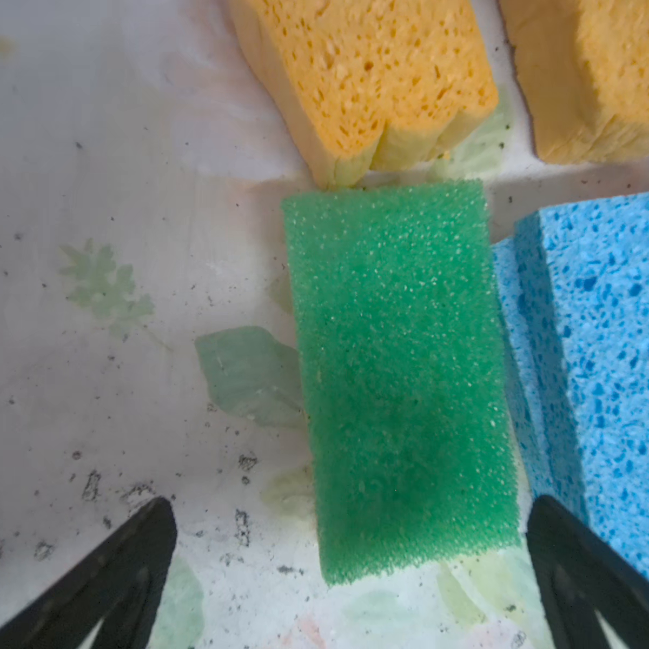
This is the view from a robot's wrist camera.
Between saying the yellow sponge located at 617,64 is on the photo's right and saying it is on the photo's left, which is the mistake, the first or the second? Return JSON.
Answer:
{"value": "the second"}
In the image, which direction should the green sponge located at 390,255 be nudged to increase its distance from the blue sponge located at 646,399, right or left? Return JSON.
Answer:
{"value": "left"}
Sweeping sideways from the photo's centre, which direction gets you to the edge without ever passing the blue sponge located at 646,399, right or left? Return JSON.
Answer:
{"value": "left"}
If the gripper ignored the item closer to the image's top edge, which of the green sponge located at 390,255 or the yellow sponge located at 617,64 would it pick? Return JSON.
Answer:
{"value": "the green sponge"}
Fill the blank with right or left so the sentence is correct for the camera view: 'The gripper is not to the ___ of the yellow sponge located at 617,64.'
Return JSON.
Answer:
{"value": "right"}
